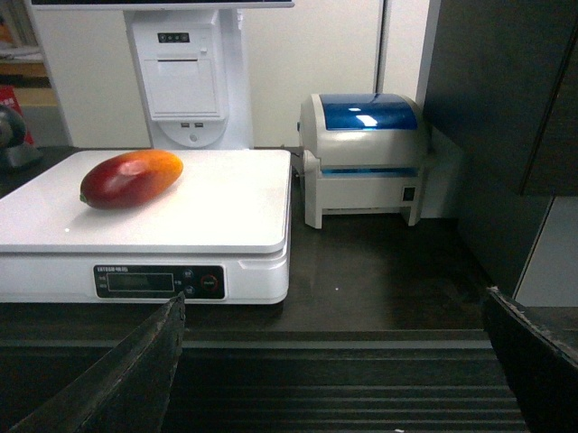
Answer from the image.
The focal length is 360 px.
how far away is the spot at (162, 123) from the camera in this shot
Roughly 63.4 centimeters
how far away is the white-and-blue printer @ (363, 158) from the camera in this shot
Roughly 49.1 centimeters
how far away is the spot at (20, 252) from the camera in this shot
Roughly 36.1 centimeters
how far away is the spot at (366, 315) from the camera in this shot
Roughly 40.2 centimeters
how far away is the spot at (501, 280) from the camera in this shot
Roughly 42.2 centimeters
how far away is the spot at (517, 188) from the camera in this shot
Roughly 28.5 centimeters
